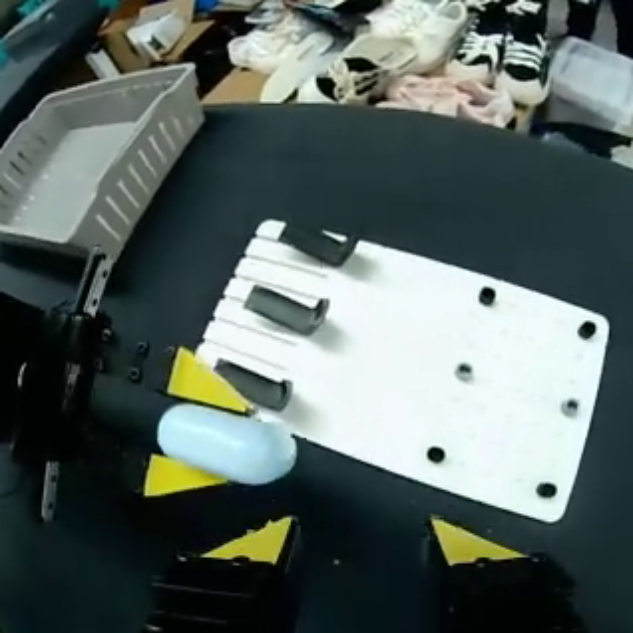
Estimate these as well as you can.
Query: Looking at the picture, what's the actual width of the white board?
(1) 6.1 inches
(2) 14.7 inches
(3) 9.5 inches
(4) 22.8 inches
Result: 1
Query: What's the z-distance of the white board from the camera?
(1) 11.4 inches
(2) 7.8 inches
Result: 1
